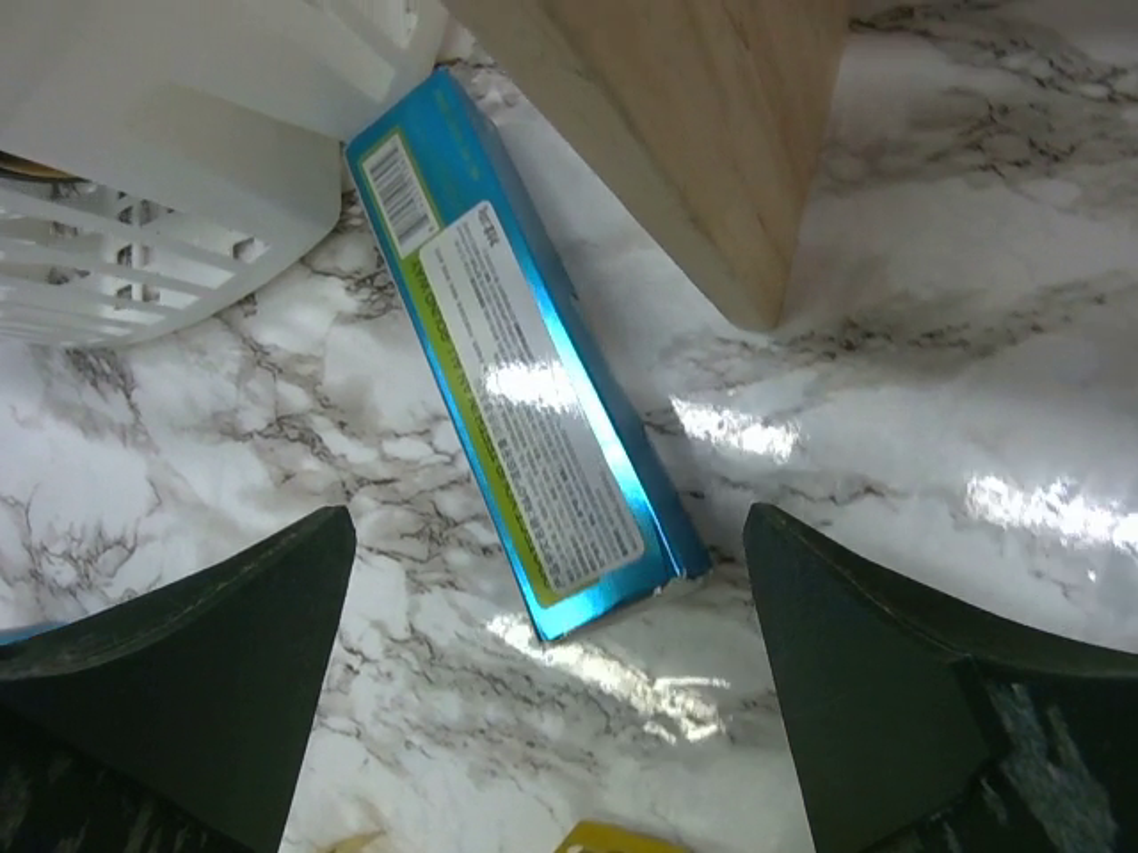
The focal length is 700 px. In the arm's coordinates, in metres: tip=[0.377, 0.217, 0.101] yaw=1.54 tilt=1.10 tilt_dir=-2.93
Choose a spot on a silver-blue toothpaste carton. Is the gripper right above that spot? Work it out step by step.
Silver-blue toothpaste carton: pixel (591, 519)
Spot straight below the gripper: (618, 528)
Offset right in the image ≈ -0.008 m
Offset up in the image ≈ 0.003 m
Image right, in the arm's axes = (cos(yaw), sin(yaw)) = (cos(1.54), sin(1.54)) = (0.031, 1.000)
Image up, in the arm's axes = (-sin(yaw), cos(yaw)) = (-1.000, 0.031)
Move = offset right * image right + offset up * image up = -0.008 * (0.031, 1.000) + 0.003 * (-1.000, 0.031) = (-0.003, -0.008) m
Target = tip + move = (0.377, 0.217) + (-0.003, -0.008) = (0.374, 0.209) m
Distance to move = sqrt((-0.003)^2 + (-0.008)^2) = 0.009 m
Lined up (within 0.02 m)? 0.009 < 0.02, so yes
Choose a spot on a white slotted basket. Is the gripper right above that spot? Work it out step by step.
White slotted basket: pixel (200, 116)
Spot straight below the gripper: (618, 528)
Offset right in the image ≈ -0.115 m
Offset up in the image ≈ 0.128 m
Image right, in the arm's axes = (cos(yaw), sin(yaw)) = (cos(1.54), sin(1.54)) = (0.031, 1.000)
Image up, in the arm's axes = (-sin(yaw), cos(yaw)) = (-1.000, 0.031)
Move = offset right * image right + offset up * image up = -0.115 * (0.031, 1.000) + 0.128 * (-1.000, 0.031) = (-0.132, -0.111) m
Target = tip + move = (0.377, 0.217) + (-0.132, -0.111) = (0.245, 0.106) m
Distance to move = sqrt((-0.132)^2 + (-0.111)^2) = 0.172 m
Lined up (within 0.02 m)? 0.172 >= 0.02, so no
